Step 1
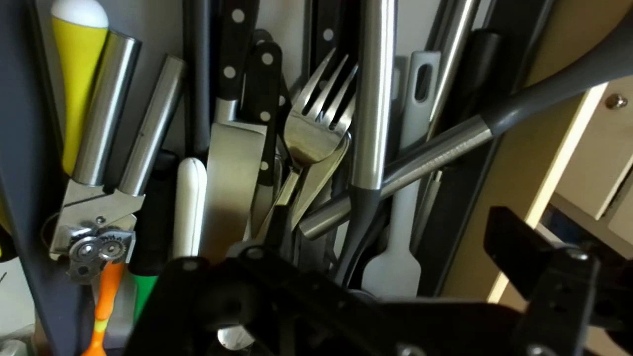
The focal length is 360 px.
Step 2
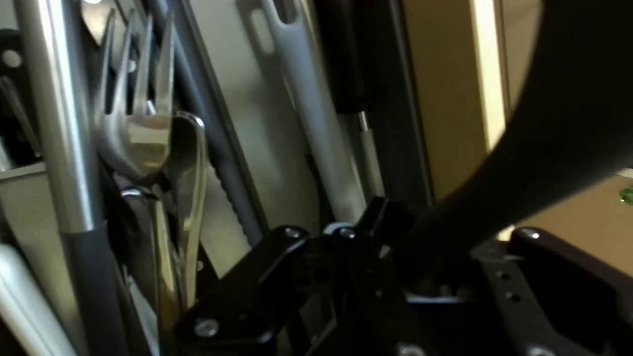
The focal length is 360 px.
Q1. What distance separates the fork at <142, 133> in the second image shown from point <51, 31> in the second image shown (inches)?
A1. 2 inches

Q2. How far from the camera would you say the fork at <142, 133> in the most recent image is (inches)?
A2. I'd say 7 inches.

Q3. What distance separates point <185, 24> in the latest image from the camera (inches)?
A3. 7 inches or so.

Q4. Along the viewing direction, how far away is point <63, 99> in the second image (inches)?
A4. I'd estimate 6 inches.

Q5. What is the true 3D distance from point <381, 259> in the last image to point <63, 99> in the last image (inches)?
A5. Somewhere around 6 inches.

